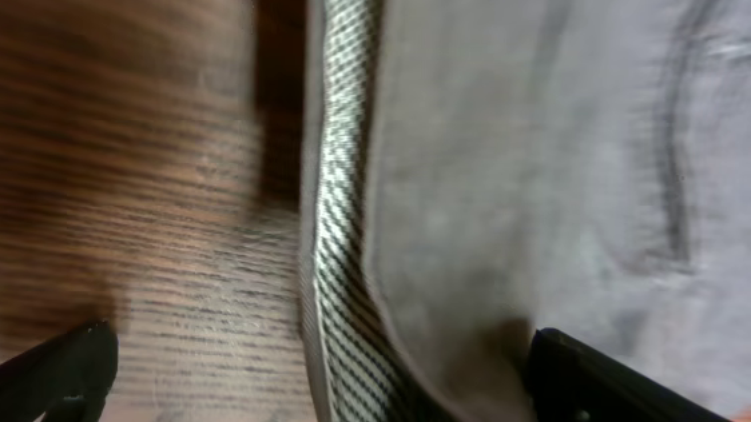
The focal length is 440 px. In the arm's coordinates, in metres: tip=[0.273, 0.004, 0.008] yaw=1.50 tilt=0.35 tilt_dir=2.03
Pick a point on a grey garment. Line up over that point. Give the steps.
Grey garment: at (559, 211)
Going straight down, the gripper lands at: (313, 329)
Gap right in the image ≈ 0.075 m
Gap up in the image ≈ 0.019 m
Image right, in the arm's axes = (cos(yaw), sin(yaw)) = (cos(1.50), sin(1.50)) = (0.071, 0.997)
Image up, in the arm's axes = (-sin(yaw), cos(yaw)) = (-0.997, 0.071)
Move = gap right × image right + gap up × image up = 0.075 × (0.071, 0.997) + 0.019 × (-0.997, 0.071) = (-0.014, 0.076) m
Target = tip + move = (0.273, 0.004) + (-0.014, 0.076) = (0.259, 0.080) m
Length of the move = √((-0.014)² + 0.076²) = 0.077 m
Lined up already (within 0.02 m)? 0.077 ≥ 0.02, so no
